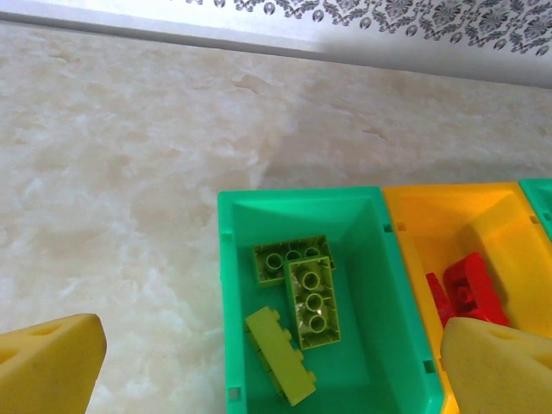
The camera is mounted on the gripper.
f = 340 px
Seen from the camera, which is farther off, point (461, 313) or point (511, 138)? Return JSON. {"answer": "point (511, 138)"}
What distance separates point (180, 13) from point (278, 187)? Answer in inches. Return JSON. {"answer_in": 10.3}
How far is point (278, 187) from where the picture was taken? Answer in inches. Return JSON. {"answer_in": 13.2}
So which is further, point (120, 100) or point (290, 263)? Return JSON. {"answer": "point (120, 100)"}
At what distance from the camera does point (159, 262) appear? Answer in inches. Return JSON. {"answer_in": 11.2}
Point (159, 262) is how far from point (461, 313)? Answer in inches. Return JSON. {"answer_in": 10.2}
How far from the camera would you say point (180, 13) is? Answer in inches. Return JSON. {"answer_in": 16.3}
